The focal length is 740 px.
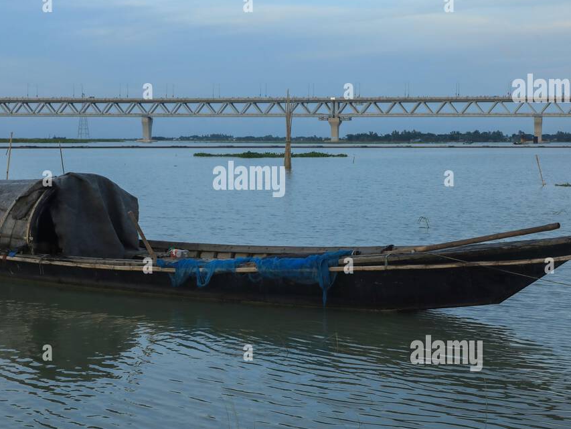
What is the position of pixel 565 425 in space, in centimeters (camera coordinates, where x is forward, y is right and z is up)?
(797, 293, -222)

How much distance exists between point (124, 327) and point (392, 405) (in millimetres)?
5558

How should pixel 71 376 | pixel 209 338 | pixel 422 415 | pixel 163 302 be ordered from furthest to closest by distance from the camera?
pixel 163 302, pixel 209 338, pixel 71 376, pixel 422 415

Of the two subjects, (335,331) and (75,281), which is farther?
(75,281)

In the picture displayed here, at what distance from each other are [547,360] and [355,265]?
3141mm

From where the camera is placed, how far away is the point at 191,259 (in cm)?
1328

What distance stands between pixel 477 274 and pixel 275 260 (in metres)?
3.30

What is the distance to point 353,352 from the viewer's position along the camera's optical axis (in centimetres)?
1075

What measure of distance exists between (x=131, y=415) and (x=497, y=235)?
600 cm

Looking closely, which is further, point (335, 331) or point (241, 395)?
point (335, 331)

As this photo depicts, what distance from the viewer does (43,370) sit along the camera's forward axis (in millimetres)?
9994

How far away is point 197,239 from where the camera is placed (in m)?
23.8

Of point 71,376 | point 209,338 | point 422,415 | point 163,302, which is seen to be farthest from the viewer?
point 163,302

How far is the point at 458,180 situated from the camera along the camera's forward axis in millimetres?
59512

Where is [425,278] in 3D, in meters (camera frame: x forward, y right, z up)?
(11.63, 2.16, -0.99)

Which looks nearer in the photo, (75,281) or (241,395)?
(241,395)

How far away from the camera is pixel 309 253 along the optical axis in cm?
1385

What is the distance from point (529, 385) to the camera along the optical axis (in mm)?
9366

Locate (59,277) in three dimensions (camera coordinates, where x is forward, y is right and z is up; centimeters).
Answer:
(1445, -444, -123)

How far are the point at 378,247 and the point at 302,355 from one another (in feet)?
11.6

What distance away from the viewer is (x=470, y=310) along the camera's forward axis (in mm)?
13500

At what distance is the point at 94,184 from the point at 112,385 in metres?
6.44

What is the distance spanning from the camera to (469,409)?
27.6 feet
